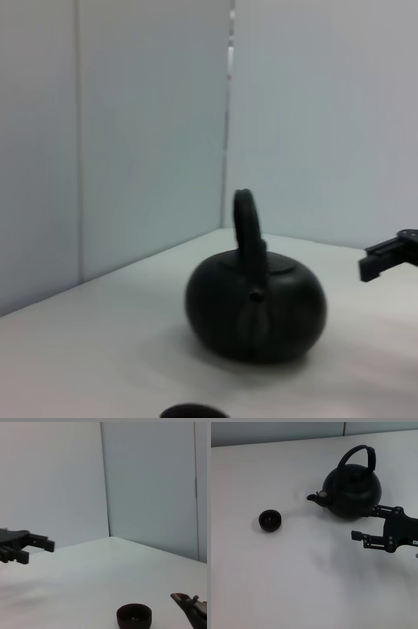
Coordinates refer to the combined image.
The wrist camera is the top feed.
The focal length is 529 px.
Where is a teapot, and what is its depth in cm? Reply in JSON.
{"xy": [255, 305], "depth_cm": 40.7}
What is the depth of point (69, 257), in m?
0.667
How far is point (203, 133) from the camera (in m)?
0.889
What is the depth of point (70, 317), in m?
0.584
